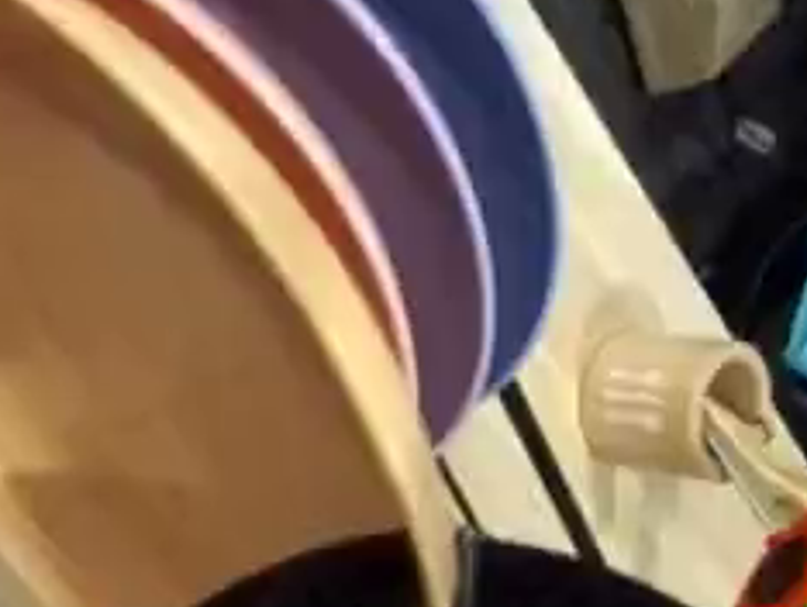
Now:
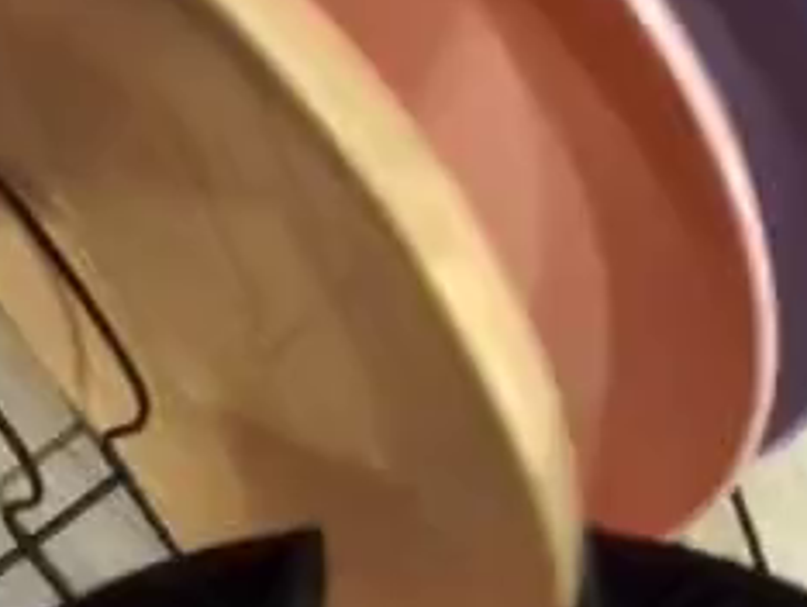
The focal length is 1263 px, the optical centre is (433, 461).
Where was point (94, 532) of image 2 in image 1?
out of view
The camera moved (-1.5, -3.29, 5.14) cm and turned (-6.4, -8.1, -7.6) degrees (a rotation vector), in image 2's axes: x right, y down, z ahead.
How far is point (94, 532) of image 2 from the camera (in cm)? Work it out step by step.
Same point in image 1: out of view, so can't triangulate
Depth by eye ≈ 31.5 cm
